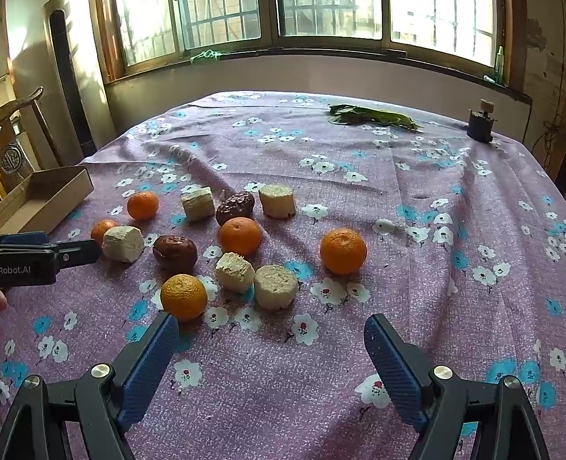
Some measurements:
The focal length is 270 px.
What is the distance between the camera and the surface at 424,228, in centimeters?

That's 23.6 cm.

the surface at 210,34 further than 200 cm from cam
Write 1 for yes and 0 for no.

0

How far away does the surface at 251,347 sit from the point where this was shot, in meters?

0.159 m or so.

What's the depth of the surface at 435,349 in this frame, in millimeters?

148 mm.

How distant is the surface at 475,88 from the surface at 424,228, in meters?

1.214 m

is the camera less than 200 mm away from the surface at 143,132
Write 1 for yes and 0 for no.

0

